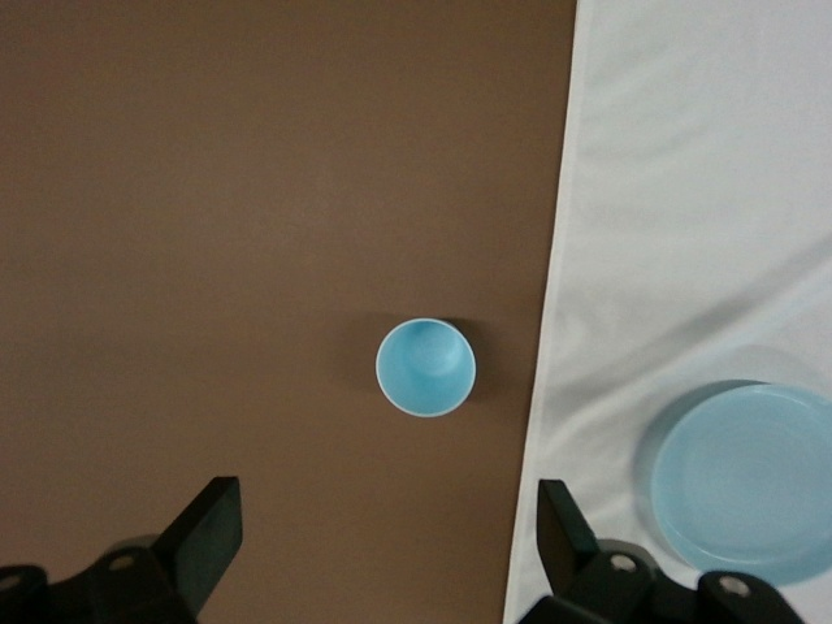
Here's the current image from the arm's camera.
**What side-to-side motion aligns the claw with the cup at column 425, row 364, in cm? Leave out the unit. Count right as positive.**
1.5

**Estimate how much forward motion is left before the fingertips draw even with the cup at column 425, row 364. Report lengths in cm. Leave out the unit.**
28.9

